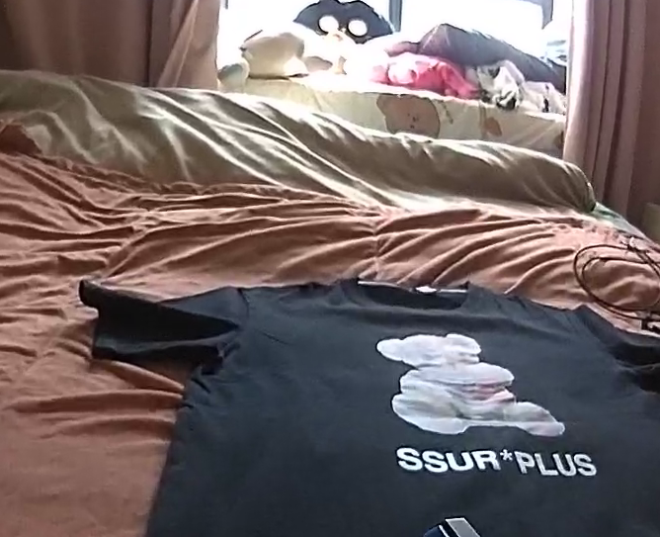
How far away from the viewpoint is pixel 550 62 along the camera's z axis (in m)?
2.073

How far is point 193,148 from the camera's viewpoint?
3.871ft

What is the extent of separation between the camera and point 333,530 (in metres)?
0.392

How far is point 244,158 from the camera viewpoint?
119.8cm

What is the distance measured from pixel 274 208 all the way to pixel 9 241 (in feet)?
1.463

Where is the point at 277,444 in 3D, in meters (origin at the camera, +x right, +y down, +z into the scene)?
(-0.040, 0.142, 0.479)

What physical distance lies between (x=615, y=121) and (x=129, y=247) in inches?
64.01

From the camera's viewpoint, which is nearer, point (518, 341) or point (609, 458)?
point (609, 458)

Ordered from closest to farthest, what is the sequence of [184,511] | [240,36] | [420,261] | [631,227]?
[184,511] → [420,261] → [631,227] → [240,36]

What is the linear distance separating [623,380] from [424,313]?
0.276 metres

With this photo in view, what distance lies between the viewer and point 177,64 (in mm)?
1599

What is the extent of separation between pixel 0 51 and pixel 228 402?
1525mm

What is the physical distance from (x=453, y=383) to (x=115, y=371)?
1.140 feet

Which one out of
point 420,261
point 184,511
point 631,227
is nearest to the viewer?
point 184,511

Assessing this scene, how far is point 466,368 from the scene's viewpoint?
0.660 meters

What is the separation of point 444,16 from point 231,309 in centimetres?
208.0

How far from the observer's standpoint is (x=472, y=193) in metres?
1.382

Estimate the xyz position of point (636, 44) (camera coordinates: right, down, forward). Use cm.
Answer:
(103.4, -72.4, 170.6)

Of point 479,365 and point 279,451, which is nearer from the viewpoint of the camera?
point 279,451

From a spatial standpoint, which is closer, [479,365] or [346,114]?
[479,365]

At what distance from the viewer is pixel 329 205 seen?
3.644ft

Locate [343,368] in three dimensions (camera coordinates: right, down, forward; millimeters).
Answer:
(15, 102, 626)

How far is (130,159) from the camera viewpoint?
1145 millimetres
